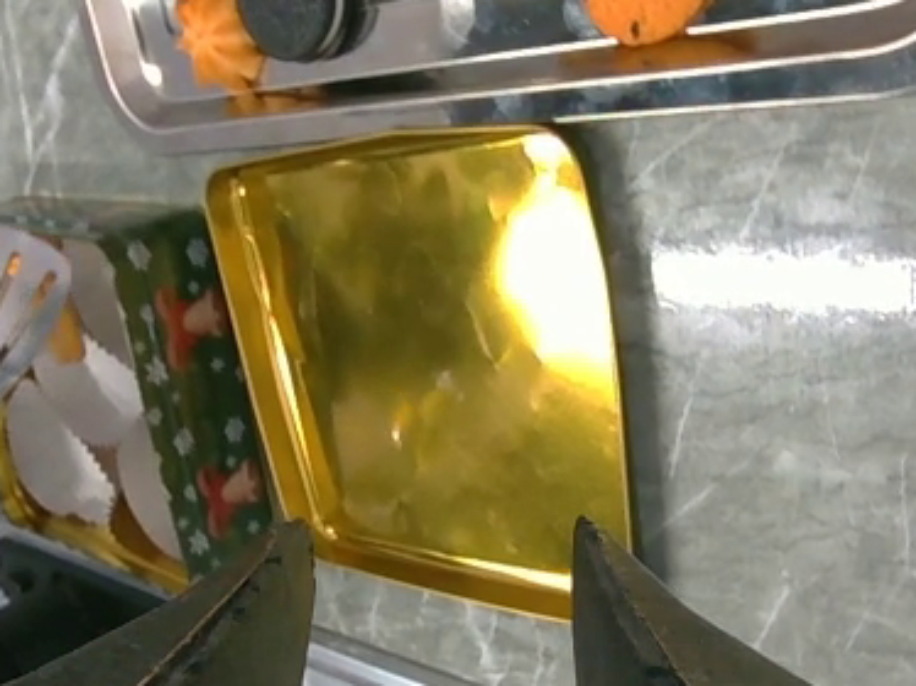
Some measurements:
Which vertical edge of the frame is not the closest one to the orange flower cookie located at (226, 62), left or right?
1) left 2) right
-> 2)
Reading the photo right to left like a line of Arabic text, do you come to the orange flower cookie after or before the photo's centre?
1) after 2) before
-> 1)
